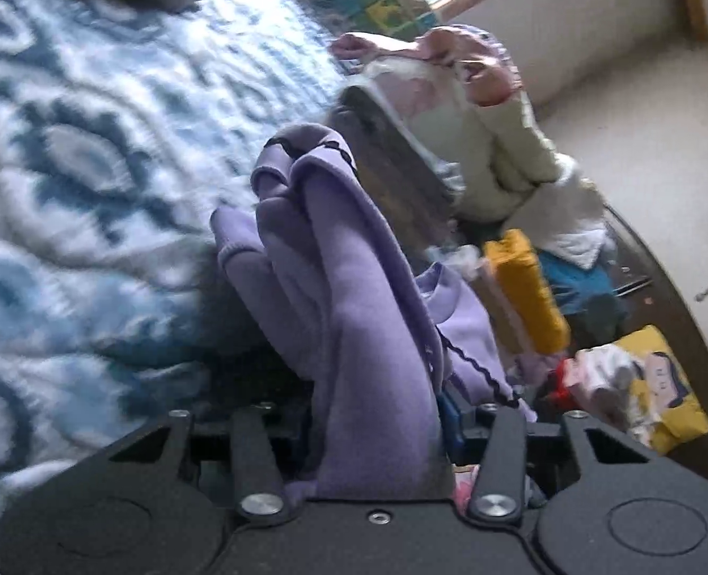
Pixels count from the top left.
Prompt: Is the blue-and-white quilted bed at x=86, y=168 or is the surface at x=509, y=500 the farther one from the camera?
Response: the blue-and-white quilted bed at x=86, y=168

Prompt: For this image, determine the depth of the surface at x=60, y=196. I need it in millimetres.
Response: 154 millimetres

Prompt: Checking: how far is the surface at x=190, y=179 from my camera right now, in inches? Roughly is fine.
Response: 10 inches

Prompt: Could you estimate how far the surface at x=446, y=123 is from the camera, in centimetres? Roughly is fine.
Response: 88 centimetres

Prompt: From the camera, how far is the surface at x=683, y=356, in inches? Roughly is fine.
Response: 34 inches

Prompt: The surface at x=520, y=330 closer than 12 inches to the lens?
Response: no

